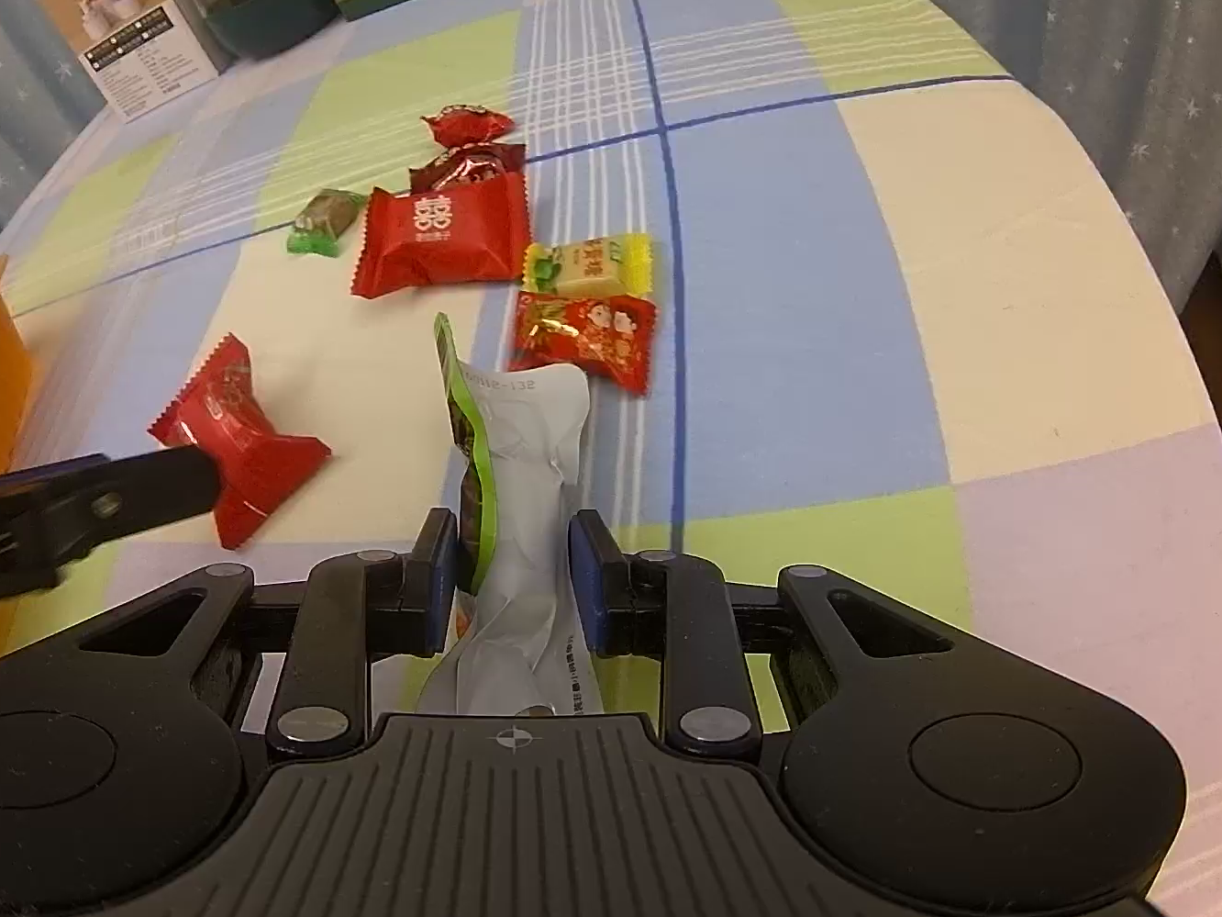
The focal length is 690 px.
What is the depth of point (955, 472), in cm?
15.5
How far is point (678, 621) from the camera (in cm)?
7.8
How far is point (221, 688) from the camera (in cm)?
6.9
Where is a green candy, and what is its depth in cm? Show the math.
Location: (323, 217)
Edges: (306, 254), (342, 190)
Size in pixels = sqrt((342 - 306)**2 + (254 - 190)**2) = 73 px
Physical size ~ 3.5 cm
Distance = focal length * physical size / size in pixels = 690 * 3.5 / 73 = 33.1 cm
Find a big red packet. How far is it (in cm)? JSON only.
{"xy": [442, 240], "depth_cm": 25.1}
